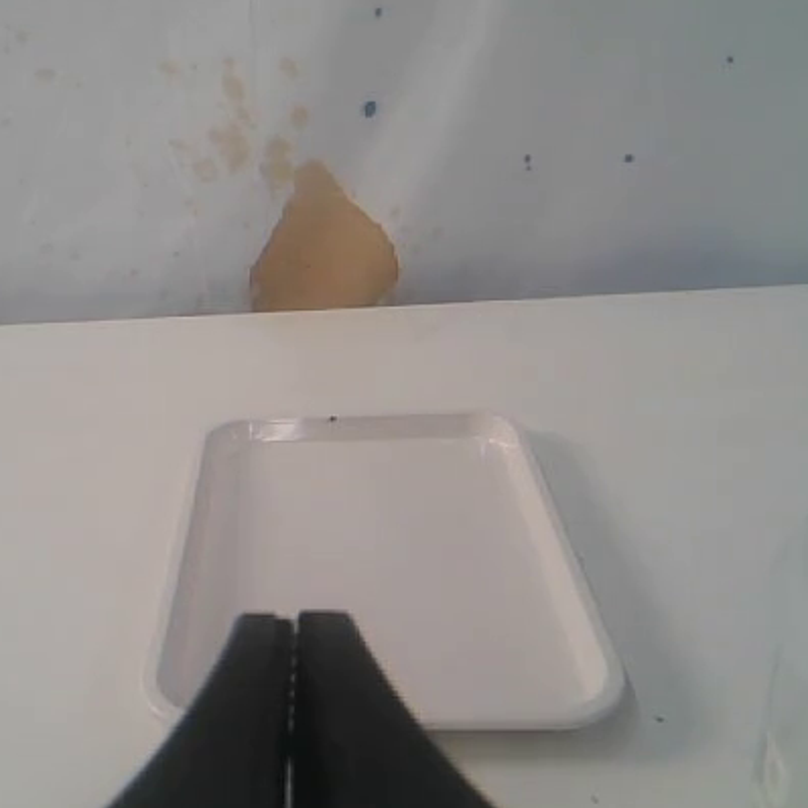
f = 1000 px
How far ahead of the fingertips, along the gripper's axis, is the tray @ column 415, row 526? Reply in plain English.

Along where the gripper points, the separation between its tips and the tray @ column 415, row 526 is 12.7in.

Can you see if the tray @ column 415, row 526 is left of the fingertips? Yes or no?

no

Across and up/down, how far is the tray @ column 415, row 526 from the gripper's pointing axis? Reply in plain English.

The sideways and vertical offset from the gripper's axis to the tray @ column 415, row 526 is 2.6in to the right and 5.9in down.

